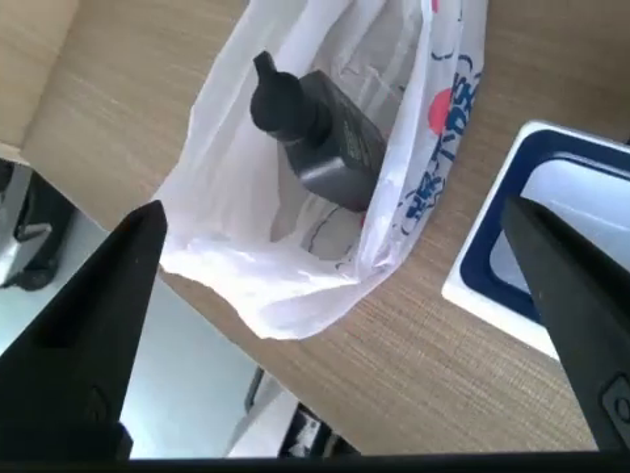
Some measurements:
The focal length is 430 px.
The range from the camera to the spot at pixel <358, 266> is 25.1 cm.
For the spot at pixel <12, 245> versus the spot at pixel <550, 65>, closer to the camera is the spot at pixel <550, 65>.
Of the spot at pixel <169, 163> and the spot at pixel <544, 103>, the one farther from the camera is the spot at pixel <169, 163>.
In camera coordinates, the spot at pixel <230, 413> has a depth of 124.5 cm.
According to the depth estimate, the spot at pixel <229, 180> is 33.9 cm from the camera.
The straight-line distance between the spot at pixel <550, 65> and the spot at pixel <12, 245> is 175.7 cm.
